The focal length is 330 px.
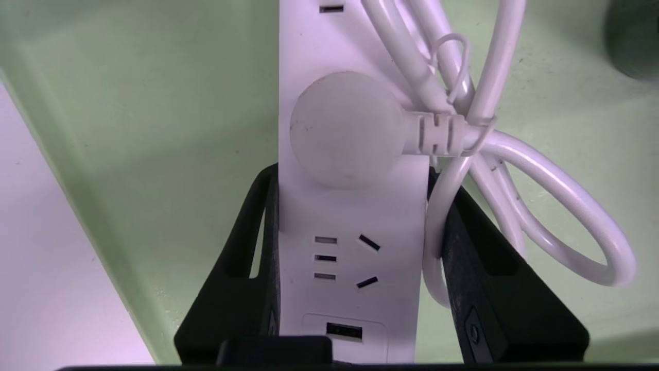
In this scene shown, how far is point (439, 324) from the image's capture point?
17.1 centimetres

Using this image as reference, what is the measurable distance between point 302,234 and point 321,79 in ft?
0.181

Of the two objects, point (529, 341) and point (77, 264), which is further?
point (77, 264)

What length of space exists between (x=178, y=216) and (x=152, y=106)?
0.054 metres

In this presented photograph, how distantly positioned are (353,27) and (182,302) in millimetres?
162

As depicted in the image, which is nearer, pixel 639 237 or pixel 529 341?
pixel 529 341

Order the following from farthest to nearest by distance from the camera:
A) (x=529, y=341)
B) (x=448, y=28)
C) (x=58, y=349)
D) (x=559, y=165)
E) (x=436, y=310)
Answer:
(x=58, y=349)
(x=436, y=310)
(x=559, y=165)
(x=448, y=28)
(x=529, y=341)

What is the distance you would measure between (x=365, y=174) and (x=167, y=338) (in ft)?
0.520

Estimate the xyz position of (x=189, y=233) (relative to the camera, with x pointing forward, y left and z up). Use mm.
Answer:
(169, 71, -23)

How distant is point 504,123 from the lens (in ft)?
0.466

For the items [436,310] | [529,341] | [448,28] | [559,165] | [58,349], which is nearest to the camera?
[529,341]

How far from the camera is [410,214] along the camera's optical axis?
4.50 inches

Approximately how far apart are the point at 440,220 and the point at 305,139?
0.173ft

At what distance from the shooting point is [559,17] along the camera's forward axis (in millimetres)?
130

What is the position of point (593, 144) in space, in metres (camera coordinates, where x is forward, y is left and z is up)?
(0.141, -0.114, 0.019)

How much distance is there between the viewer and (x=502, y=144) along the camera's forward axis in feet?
0.344

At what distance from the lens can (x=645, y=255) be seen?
0.152 meters

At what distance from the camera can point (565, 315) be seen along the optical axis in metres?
0.074

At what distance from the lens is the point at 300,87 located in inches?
4.51

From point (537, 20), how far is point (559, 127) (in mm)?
44

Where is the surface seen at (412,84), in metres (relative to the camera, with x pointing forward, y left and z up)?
(0.104, -0.026, 0.032)

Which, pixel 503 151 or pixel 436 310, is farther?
pixel 436 310

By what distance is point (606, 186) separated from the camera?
0.478 ft
